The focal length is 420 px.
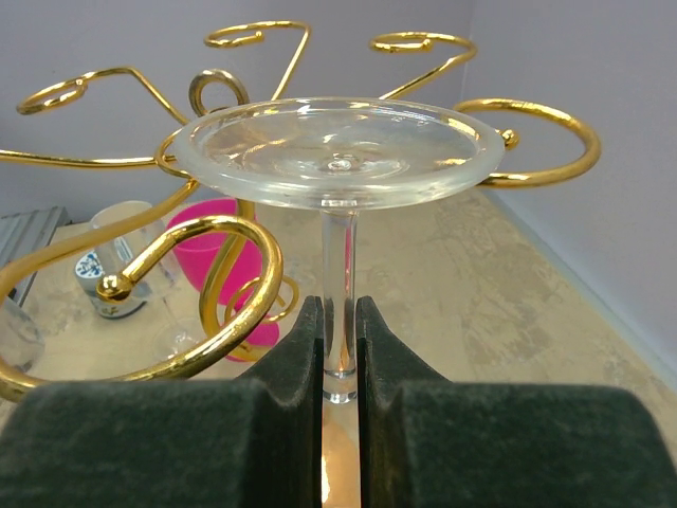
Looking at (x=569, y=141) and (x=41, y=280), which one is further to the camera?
(x=41, y=280)

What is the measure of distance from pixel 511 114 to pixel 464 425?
27.27 inches

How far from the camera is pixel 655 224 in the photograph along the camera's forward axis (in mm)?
436

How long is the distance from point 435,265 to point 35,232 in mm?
636

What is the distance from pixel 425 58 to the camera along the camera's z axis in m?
0.709

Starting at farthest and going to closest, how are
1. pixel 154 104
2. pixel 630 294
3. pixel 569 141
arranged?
pixel 154 104 → pixel 569 141 → pixel 630 294

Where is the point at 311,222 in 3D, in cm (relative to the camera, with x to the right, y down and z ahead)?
(-5.4, -5.8, 65.7)

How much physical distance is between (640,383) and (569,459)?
0.496m

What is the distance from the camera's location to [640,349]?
0.453 metres

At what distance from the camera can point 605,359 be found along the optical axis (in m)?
0.446

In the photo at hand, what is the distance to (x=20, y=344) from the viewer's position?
33.5cm

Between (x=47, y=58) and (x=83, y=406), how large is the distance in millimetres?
733

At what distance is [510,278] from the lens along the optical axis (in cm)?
54.4

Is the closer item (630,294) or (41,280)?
(630,294)

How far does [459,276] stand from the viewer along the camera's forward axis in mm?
552

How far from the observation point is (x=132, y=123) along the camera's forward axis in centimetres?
65.3

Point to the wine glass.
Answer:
(336,148)

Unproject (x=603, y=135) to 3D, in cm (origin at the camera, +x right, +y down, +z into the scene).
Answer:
(30.1, -14.4, 47.9)
